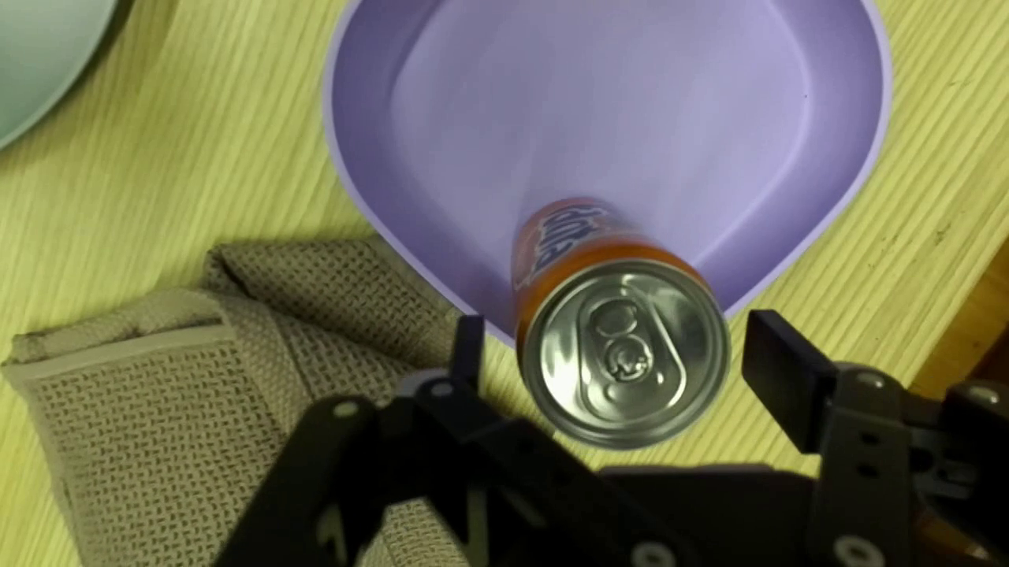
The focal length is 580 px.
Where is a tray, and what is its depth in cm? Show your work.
Pixel: (606, 95)
Edges: (339, 172), (869, 172)
Size in the image = 869 - 339 = 530 px
Real size ≈ 20.1 cm
Depth = focal length * real size / size in the image = 580 * 20.1 / 530 = 22.0 cm
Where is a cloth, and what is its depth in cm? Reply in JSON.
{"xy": [157, 424], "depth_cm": 24.6}
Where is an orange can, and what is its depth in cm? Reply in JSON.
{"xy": [623, 331], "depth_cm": 15.7}
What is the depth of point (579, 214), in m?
0.21
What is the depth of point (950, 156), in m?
0.25
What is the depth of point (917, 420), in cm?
11.6
